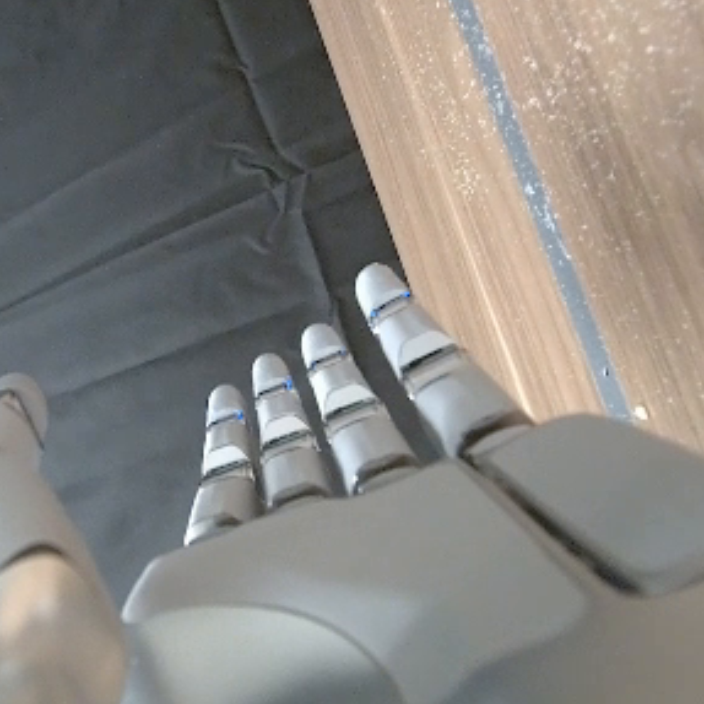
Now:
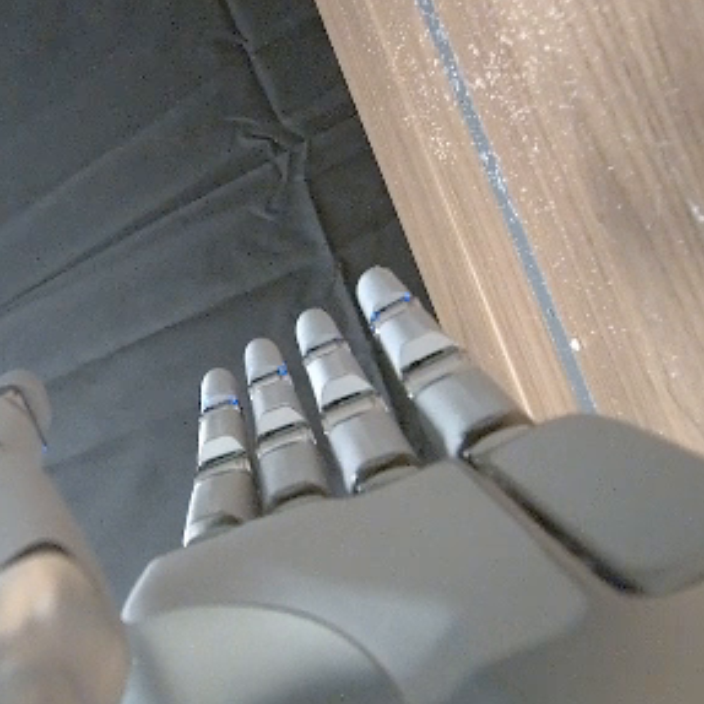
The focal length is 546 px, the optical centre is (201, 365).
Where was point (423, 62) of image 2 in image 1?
[454, 85]
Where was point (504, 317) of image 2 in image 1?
[533, 373]
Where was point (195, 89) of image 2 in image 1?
[189, 112]
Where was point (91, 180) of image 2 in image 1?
[74, 199]
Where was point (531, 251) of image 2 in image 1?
[585, 299]
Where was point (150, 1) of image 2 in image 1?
[147, 19]
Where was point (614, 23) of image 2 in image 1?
out of view
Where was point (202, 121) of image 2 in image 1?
[196, 145]
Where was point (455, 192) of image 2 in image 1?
[481, 231]
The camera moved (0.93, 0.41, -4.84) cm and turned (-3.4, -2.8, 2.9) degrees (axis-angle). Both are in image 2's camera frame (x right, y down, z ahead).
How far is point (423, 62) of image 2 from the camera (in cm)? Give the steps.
Same point in image 1: (454, 85)
Lens distortion: small, but non-square pixels can throw off triangulation
Depth ~ 31.8 cm
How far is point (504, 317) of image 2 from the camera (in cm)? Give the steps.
Same point in image 1: (533, 373)
Lens distortion: small
Corrected for the turn = (533, 373) rotated by (3.4, 2.8, -2.9) degrees = (570, 322)
Disparity in x = 570 - 504 = 66 px
Pixels from centre = 570 - 201 = 369 px
Depth = (focal length * move right - pixels from centre * move ahead) / disparity = (546 * 0.93 - 369 * (-4.84)) / 66 = (507.78 - (-1785.96)) / 66 = 2293.74 / 66 = 34.8 cm
